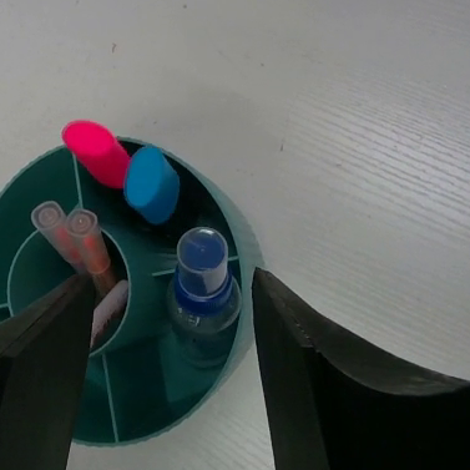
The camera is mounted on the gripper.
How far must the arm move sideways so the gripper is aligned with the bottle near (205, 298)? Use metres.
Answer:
0.011 m to the right
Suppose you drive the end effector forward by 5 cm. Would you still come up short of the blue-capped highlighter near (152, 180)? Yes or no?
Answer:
yes
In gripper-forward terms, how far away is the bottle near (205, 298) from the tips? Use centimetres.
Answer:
roughly 1.5 cm
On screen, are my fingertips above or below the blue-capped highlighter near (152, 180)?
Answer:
below
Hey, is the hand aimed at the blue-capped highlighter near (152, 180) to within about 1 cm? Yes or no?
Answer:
no
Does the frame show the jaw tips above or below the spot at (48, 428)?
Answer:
above
